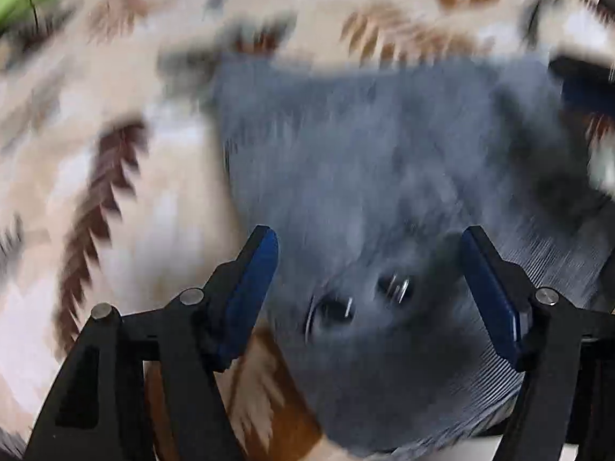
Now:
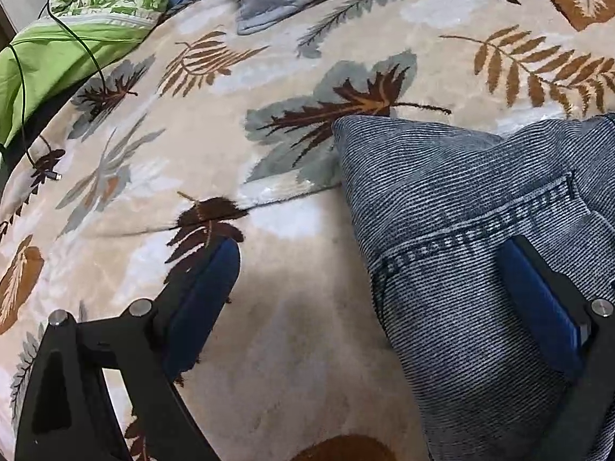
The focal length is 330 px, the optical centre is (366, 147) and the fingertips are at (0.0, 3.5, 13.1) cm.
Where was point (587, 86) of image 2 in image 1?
[429, 58]
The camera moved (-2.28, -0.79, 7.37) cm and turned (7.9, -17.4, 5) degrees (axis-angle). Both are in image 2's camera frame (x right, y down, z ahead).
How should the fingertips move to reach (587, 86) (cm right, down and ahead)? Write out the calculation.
Same point in image 1: (429, 58)
Lens distortion: too large to triangulate
Depth ~ 20.1 cm
Right of the camera ~ 16.4 cm
Down from the camera ~ -4.5 cm
Offset = (right, down, depth) - fingertips = (16.4, -4.5, 20.1) - (0.0, 3.5, 13.1) = (16.4, -8.0, 7.0) cm
If I closed now, would that point be between the fingertips? no
